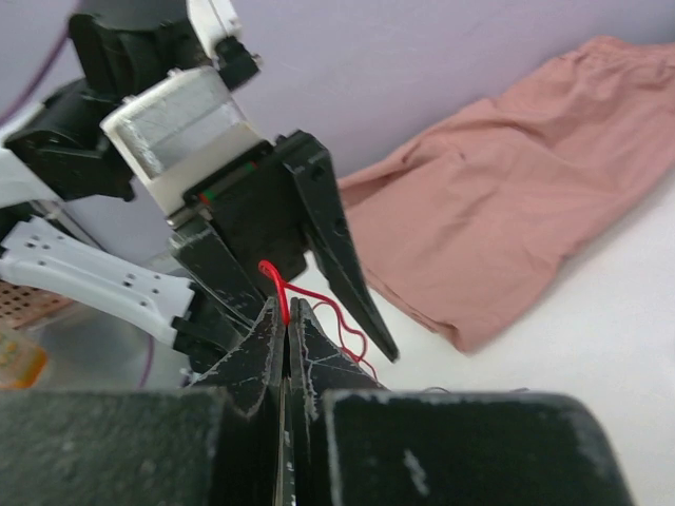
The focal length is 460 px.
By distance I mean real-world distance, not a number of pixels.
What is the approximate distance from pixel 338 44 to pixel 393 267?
0.318m

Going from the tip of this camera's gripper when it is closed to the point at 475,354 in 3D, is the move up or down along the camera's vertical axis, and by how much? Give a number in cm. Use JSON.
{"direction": "down", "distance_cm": 9.1}

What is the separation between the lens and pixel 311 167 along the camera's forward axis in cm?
20.9

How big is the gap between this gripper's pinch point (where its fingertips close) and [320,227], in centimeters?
8.1

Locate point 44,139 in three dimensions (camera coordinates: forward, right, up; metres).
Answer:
(0.265, -0.182, 0.070)

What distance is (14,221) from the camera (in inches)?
17.02

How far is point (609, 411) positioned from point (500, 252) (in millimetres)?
200

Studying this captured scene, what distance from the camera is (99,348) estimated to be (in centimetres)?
71.0

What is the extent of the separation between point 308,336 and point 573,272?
0.494 m

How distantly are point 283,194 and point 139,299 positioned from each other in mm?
303

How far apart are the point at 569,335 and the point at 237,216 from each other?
1.308ft

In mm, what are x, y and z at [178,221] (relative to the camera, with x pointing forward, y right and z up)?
(198, -71, 14)

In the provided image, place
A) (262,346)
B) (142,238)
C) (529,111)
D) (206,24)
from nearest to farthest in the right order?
(262,346), (206,24), (529,111), (142,238)

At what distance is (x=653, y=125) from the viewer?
595mm

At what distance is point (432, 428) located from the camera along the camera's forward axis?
3.3 centimetres

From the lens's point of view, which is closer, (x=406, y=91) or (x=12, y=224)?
(x=12, y=224)

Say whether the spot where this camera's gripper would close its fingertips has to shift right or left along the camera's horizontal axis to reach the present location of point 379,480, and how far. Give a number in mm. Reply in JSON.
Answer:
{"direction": "right", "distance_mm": 20}

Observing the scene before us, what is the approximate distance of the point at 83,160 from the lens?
26.4cm

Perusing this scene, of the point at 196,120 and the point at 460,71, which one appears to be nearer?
the point at 196,120

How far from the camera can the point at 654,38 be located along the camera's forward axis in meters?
0.727

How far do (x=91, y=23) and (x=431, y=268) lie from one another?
460 millimetres

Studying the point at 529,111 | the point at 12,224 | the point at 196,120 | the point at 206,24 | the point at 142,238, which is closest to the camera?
the point at 196,120

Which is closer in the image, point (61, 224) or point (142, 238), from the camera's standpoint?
point (61, 224)

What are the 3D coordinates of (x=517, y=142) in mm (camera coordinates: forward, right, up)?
(634, 237, 147)

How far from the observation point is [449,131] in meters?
0.707

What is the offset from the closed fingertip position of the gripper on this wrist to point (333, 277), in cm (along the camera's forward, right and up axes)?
(9.7, 1.4, 0.4)

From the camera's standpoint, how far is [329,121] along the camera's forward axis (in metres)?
0.713
